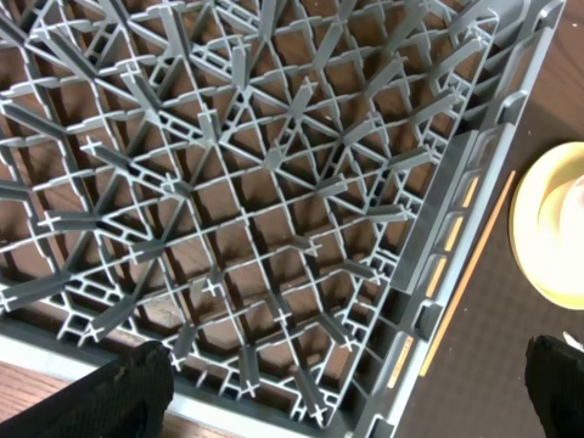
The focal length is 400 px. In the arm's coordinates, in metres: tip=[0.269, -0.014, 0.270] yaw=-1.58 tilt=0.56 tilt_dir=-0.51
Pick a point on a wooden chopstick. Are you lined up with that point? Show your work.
Wooden chopstick: pixel (505, 190)
Spot straight below the gripper: (255, 264)
Offset right in the picture ≈ 0.264 m
Offset up in the picture ≈ 0.078 m
Picture right, in the arm's axes = (cos(yaw), sin(yaw)) = (cos(-1.58), sin(-1.58)) = (-0.009, -1.000)
Picture up, in the arm's axes = (-sin(yaw), cos(yaw)) = (1.000, -0.009)
Move = offset right · picture right + offset up · picture up = 0.264 · (-0.009, -1.000) + 0.078 · (1.000, -0.009) = (0.076, -0.265) m
New position = tip + move = (0.269, -0.014) + (0.076, -0.265) = (0.345, -0.279) m
Length of the move = √(0.076² + (-0.265)²) = 0.276 m
Lined up (within 0.02 m)? 0.276 ≥ 0.02, so no
